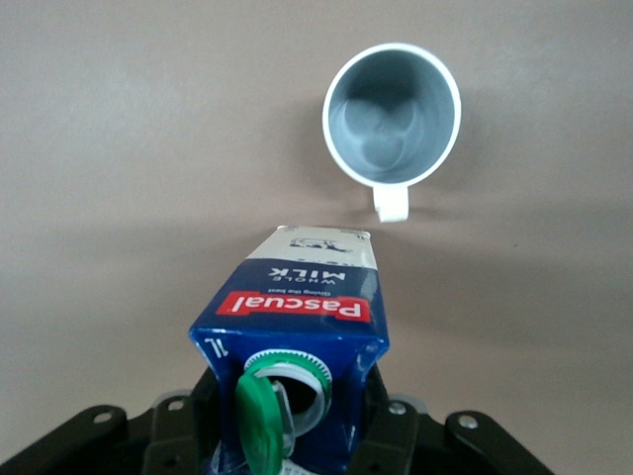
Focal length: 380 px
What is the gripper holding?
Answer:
A carton of milk.
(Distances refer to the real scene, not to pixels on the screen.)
Can you estimate how far point (457,404) is from point (496,253)?
Answer:
0.152 metres
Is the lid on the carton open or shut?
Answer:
The carton's lid is open.
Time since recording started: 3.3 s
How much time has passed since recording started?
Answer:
3.3 seconds have passed since recording started.
Report the point-to-point distance between the off-white cup located at (391,115) and the milk located at (297,307).
Answer:
It's about 0.222 metres.
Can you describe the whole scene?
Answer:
A black gripper is at the bottom of the view with a blue and white Pascual whole milk carton between its jaws, and the carton's green cap is flipped open. Beyond it, a white mug with its handle pointing toward the carton sits on a plain beige-grey surface.
